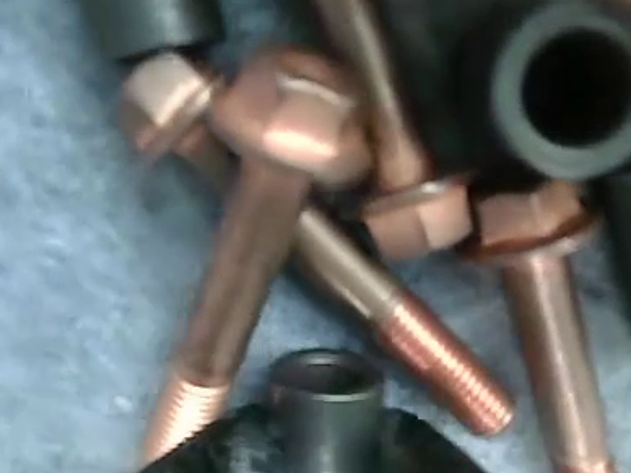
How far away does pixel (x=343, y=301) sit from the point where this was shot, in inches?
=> About 4.2 inches.
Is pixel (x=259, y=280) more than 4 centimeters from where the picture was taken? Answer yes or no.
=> Yes.
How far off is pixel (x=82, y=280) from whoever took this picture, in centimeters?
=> About 11.6 centimeters.
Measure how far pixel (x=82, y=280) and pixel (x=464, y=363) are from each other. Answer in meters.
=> About 0.061 meters.
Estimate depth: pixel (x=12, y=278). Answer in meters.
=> About 0.116 meters.
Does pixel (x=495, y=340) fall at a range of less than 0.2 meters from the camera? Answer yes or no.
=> Yes.
